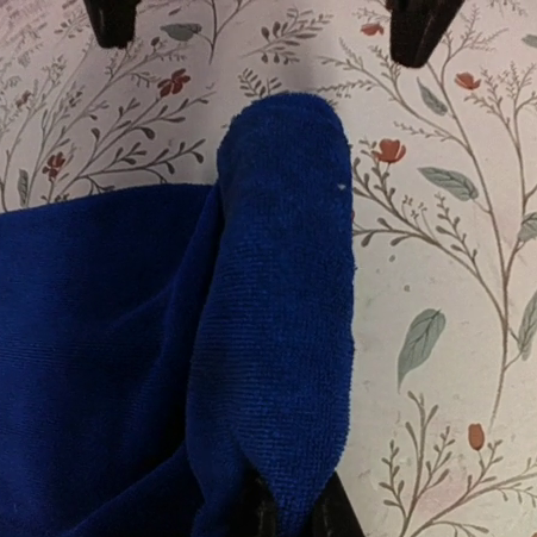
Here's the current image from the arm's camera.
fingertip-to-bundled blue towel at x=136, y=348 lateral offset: 5.2 centimetres to the left
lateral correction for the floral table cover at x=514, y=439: right
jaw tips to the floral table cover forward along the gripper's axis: 1.3 centimetres
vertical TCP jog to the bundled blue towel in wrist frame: 1.2 centimetres up
